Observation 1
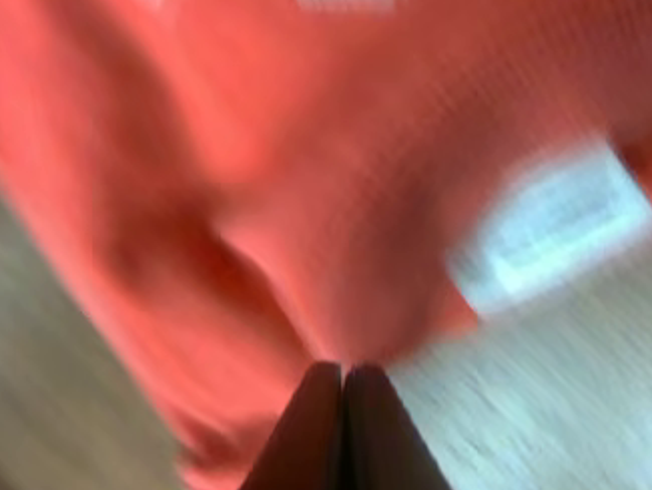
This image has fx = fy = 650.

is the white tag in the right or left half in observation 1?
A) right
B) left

A)

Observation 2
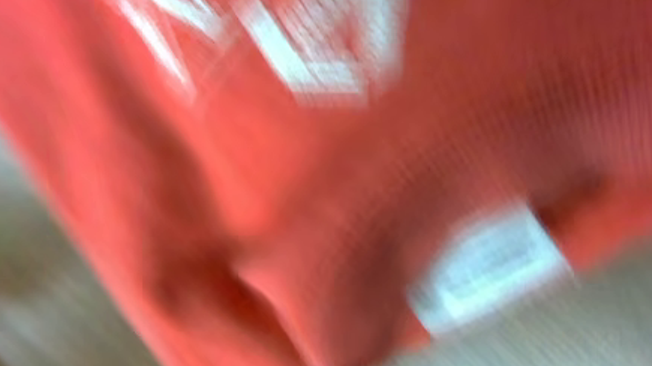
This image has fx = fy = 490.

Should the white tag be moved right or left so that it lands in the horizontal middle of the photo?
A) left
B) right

A)

